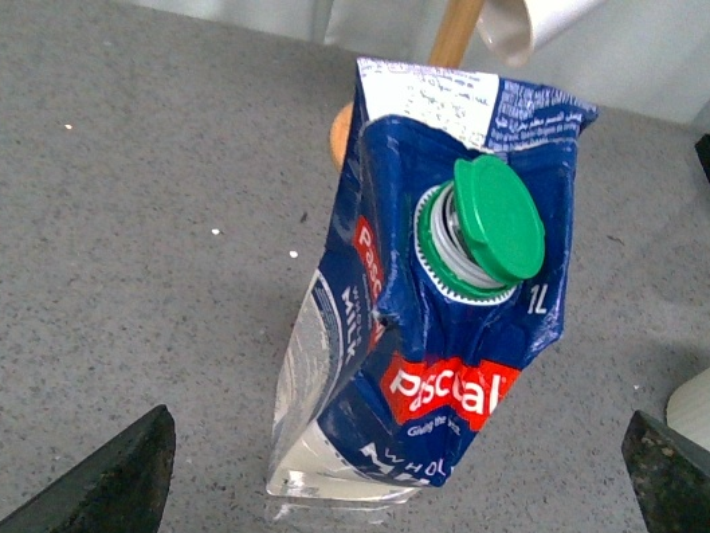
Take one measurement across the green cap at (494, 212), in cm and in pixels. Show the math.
Real span: about 2.9 cm
Edge pixels: (472, 160), (523, 279)
Span in the image = sqrt((523 - 472)^2 + (279 - 160)^2) = 129 px
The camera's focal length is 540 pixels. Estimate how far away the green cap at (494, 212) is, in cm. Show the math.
Depth = focal length * real span / span in the image = 540 * 2.9 / 129 = 12.1 cm
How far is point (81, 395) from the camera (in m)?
0.28
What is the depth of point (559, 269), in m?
0.13
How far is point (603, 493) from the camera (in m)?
0.31
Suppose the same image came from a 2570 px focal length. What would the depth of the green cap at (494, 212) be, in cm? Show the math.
Depth = focal length * real span / span in the image = 2570 * 2.9 / 129 = 57.8 cm
